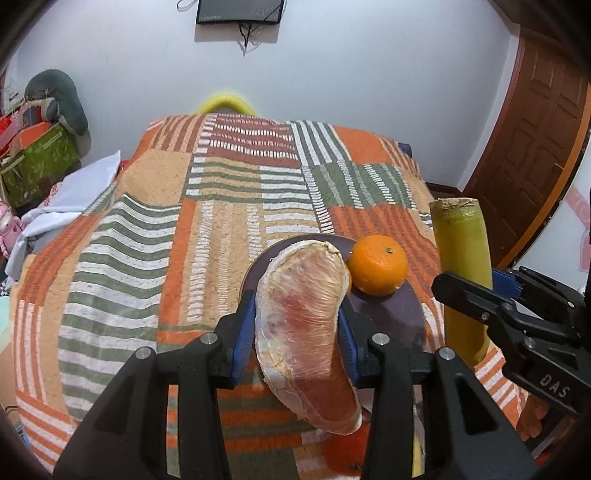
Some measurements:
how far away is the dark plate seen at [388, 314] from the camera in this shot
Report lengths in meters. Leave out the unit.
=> 0.223
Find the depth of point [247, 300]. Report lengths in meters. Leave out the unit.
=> 0.108
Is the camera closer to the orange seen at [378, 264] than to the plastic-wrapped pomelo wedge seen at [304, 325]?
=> no
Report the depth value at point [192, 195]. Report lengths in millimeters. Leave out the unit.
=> 305
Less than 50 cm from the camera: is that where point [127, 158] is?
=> no
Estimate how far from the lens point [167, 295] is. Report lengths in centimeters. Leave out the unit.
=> 18.7
